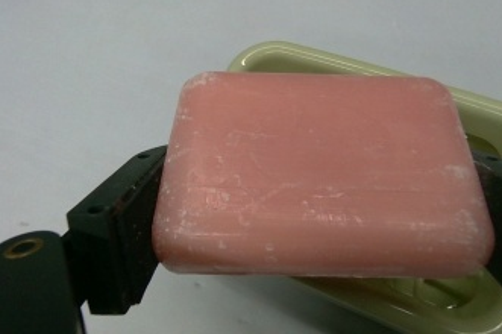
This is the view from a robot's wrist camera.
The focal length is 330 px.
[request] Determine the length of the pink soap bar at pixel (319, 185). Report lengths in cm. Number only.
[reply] 6.9
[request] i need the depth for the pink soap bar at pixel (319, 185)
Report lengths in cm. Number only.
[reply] 6.9
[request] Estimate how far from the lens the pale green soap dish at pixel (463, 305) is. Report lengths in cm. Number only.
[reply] 10.6
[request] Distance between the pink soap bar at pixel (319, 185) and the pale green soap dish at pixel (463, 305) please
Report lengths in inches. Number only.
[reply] 3.0
